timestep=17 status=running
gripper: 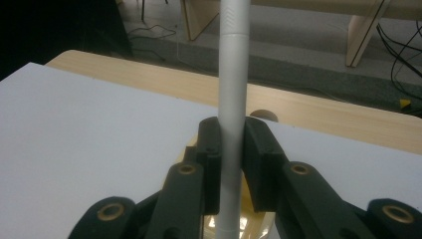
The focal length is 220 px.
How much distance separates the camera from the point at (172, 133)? It's roughly 13.3 inches from the lens.
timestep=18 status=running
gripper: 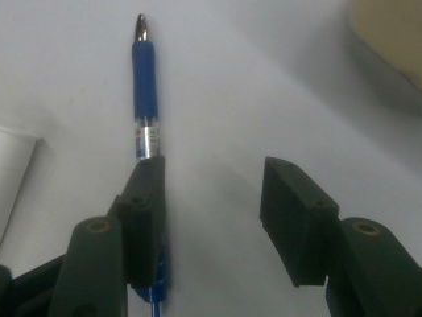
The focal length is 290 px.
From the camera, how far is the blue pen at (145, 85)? Estimated at 5.4 inches.
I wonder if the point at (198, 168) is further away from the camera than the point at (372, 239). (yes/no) yes
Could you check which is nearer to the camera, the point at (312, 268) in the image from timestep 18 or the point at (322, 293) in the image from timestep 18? The point at (312, 268) in the image from timestep 18, I think.
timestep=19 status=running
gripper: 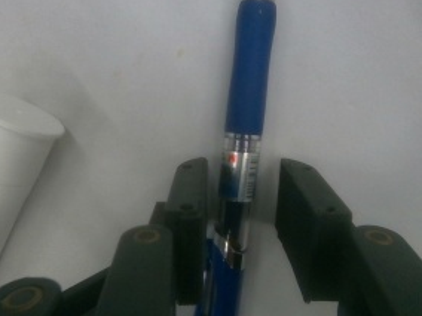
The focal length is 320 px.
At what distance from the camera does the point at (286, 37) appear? About 4.0 inches.
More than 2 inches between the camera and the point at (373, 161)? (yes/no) yes
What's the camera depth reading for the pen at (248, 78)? About 3.8 inches from the camera.
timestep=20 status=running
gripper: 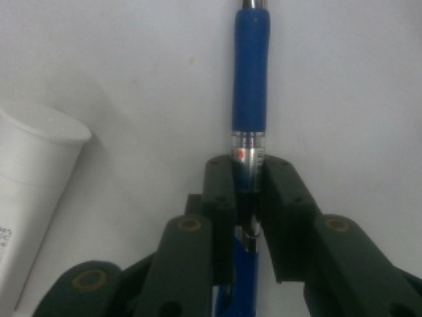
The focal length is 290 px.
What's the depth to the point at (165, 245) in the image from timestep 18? It's roughly 5.5 inches from the lens.
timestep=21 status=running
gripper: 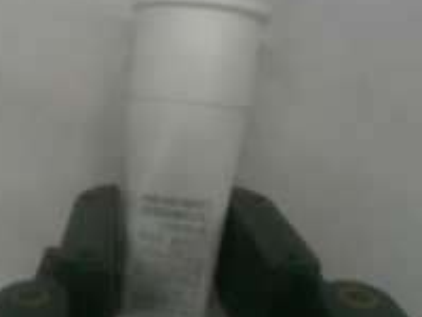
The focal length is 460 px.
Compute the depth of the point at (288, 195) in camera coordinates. 4.4 inches.
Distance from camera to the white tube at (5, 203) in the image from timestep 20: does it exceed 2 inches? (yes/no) yes
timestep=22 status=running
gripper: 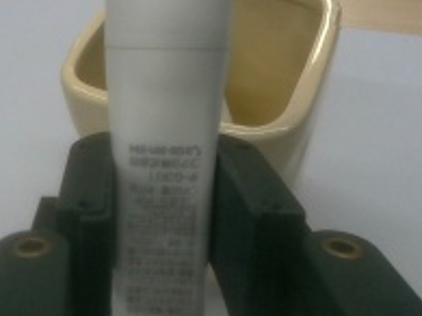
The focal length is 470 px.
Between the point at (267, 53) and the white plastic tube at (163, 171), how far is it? Looks like 5.2 inches.
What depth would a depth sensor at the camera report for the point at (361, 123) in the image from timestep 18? The depth is 5.6 inches.
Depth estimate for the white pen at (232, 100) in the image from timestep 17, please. About 3.5 inches from the camera.
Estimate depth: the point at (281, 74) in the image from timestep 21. I'd estimate 4.2 inches.
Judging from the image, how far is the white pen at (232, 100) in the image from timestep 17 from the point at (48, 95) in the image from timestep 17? I'd say 18.2 inches.
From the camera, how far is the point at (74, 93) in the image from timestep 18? Estimated at 5.8 inches.
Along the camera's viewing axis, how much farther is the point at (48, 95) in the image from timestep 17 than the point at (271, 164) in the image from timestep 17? My estimate is 13.5 inches.
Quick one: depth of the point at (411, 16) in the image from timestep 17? Maybe 45.7 inches.
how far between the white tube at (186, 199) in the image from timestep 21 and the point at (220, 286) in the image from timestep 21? My estimate is 0.7 inches.
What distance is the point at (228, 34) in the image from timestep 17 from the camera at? I'd say 3.4 inches.
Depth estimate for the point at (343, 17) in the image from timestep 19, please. 4.0 inches from the camera.
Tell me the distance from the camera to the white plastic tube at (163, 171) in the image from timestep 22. 3.4 inches.
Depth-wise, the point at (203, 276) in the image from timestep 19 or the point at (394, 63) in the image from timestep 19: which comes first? The point at (203, 276) in the image from timestep 19 is closest.
